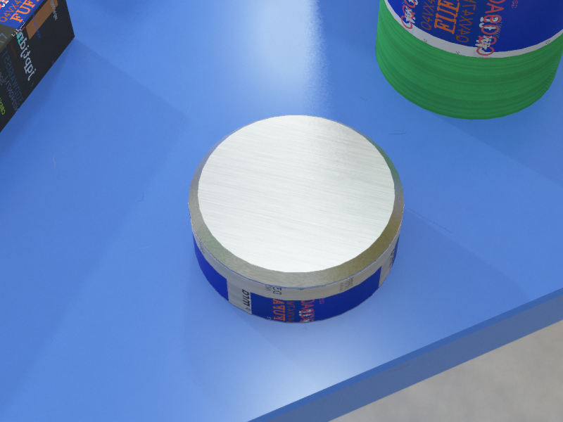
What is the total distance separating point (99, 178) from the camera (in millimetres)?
426

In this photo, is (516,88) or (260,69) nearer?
(516,88)

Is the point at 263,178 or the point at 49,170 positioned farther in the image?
the point at 49,170

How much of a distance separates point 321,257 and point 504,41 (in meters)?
0.126

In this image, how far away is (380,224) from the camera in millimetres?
368

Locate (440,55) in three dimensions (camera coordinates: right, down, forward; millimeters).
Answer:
(69, -67, 418)

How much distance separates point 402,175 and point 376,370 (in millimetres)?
96

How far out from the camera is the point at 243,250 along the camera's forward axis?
36.1 cm

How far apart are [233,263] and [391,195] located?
0.222 feet

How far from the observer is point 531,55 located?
0.416 metres

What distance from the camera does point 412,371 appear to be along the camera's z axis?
0.385 metres

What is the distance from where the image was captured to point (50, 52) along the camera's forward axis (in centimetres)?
45.9

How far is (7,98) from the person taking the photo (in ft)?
1.434

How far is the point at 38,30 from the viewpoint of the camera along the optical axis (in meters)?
0.443

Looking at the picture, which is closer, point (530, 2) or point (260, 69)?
point (530, 2)

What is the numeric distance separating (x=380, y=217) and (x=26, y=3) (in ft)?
0.634

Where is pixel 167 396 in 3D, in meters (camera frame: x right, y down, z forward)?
(-0.043, 0.070, 0.365)
